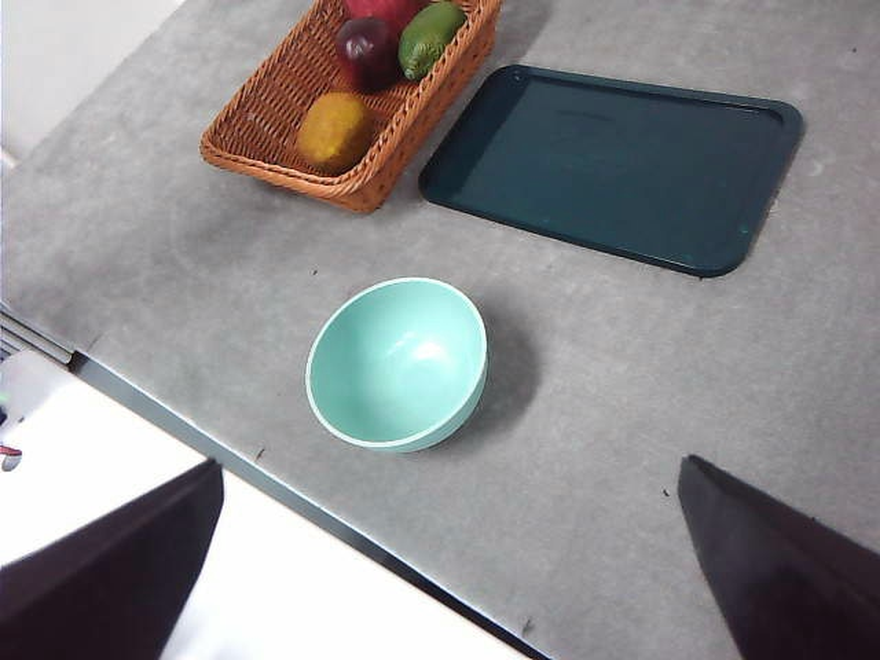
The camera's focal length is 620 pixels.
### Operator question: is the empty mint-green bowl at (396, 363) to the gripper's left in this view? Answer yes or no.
yes

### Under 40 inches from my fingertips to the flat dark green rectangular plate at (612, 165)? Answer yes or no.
yes

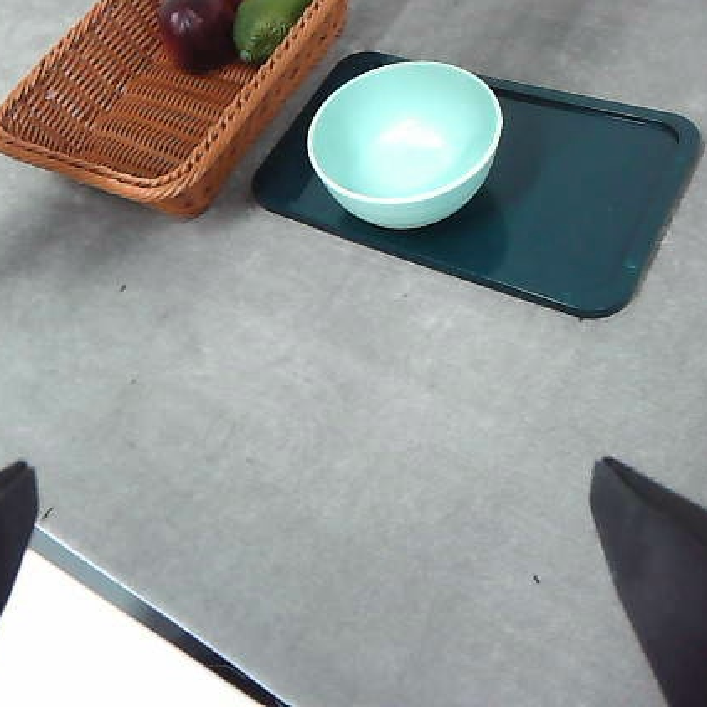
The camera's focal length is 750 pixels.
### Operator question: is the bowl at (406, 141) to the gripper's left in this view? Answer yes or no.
no

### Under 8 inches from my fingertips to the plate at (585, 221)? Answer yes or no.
no

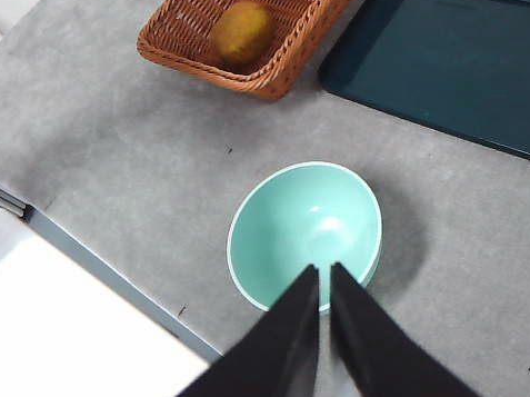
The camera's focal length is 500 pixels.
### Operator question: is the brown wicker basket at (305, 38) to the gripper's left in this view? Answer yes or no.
yes

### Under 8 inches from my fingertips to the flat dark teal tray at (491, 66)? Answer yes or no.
no

